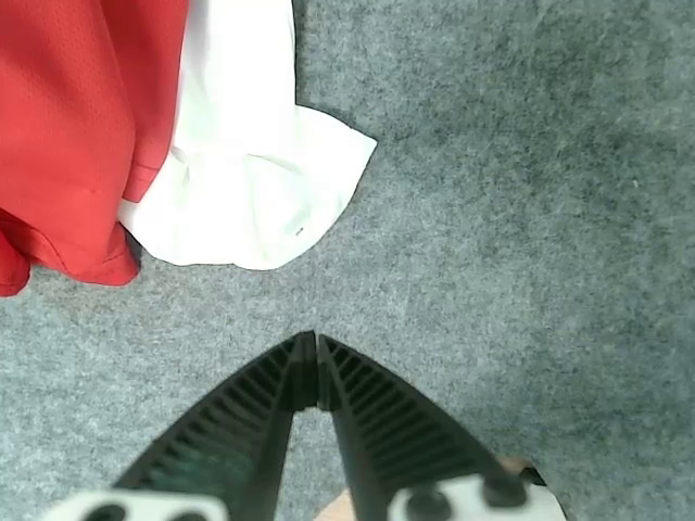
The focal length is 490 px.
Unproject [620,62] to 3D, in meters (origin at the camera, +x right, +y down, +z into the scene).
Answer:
(0.113, -0.082, 0.201)

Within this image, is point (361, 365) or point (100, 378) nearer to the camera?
point (361, 365)

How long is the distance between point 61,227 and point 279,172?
8.5 cm

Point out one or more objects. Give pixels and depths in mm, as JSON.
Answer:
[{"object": "red shirt", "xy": [76, 121], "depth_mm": 152}, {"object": "loose white shirt", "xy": [244, 163], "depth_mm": 201}]

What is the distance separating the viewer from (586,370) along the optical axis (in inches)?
9.13

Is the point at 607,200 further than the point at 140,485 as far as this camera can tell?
Yes

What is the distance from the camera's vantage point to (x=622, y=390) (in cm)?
23.3

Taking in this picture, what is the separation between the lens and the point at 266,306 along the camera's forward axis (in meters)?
0.232

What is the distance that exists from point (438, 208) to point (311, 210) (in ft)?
0.188

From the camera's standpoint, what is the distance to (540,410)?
0.237m

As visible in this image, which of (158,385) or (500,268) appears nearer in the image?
(500,268)

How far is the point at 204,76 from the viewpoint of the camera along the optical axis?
0.194 metres

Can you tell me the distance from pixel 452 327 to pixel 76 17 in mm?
186

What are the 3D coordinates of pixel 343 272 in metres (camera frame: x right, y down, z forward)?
(-0.001, 0.005, 0.226)

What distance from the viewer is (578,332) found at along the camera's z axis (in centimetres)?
22.8

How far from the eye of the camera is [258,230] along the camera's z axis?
0.653 ft

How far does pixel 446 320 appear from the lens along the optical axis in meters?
0.229
